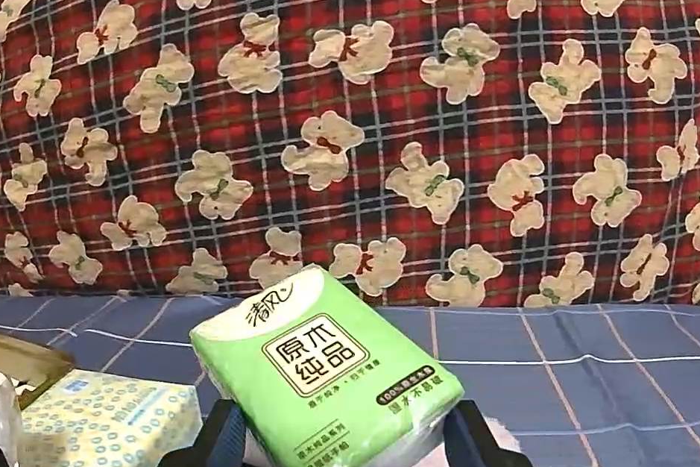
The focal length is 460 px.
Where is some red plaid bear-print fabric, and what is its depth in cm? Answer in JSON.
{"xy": [458, 42], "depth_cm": 35.0}
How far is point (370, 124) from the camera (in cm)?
38.8
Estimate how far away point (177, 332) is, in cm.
40.4
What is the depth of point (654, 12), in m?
0.309
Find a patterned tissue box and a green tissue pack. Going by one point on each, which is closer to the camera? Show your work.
Patterned tissue box: pixel (98, 432), depth: about 18.3 cm
Green tissue pack: pixel (343, 402), depth: about 10.8 cm
Comparison: 10.8 < 18.3
Answer: green tissue pack
